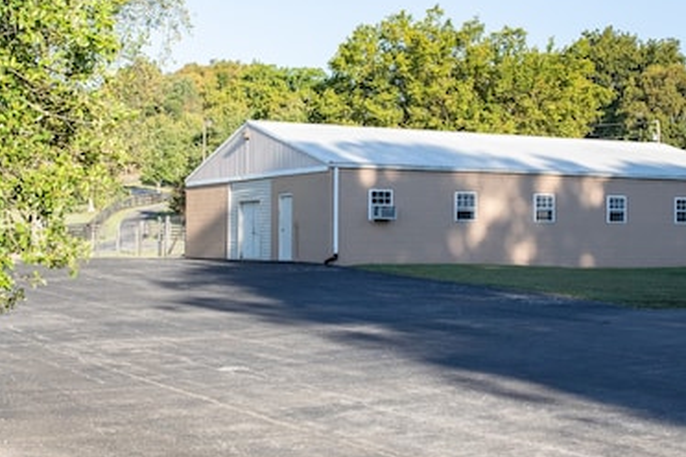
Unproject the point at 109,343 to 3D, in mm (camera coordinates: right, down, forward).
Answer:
(-3197, 1574, 15188)

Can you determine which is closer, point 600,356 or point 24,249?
point 24,249

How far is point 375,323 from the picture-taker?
1771 centimetres

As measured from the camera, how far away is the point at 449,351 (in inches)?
559

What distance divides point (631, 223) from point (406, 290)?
1587 centimetres

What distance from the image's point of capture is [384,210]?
32.9 meters

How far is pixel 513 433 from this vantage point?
8931mm

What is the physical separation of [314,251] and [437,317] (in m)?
15.1

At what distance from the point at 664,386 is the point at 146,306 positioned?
453 inches

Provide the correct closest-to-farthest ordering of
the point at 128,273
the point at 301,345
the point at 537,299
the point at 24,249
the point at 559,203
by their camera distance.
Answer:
1. the point at 24,249
2. the point at 301,345
3. the point at 537,299
4. the point at 128,273
5. the point at 559,203

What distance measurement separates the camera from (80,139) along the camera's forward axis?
771 cm

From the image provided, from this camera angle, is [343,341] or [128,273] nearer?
[343,341]

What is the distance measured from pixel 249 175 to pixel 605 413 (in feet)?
93.1

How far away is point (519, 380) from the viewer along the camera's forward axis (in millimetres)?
11736

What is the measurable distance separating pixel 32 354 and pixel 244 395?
13.7ft

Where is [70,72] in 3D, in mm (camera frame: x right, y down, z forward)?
(-1899, -1089, 7625)

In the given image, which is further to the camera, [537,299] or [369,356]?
[537,299]

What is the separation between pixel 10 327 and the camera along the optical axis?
17050 millimetres

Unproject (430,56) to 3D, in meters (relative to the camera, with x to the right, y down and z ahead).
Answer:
(5.00, -9.84, 61.86)

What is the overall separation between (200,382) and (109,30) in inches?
208

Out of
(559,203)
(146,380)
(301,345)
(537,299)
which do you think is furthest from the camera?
(559,203)

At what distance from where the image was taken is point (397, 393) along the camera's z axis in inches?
433

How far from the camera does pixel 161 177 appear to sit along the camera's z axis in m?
79.2
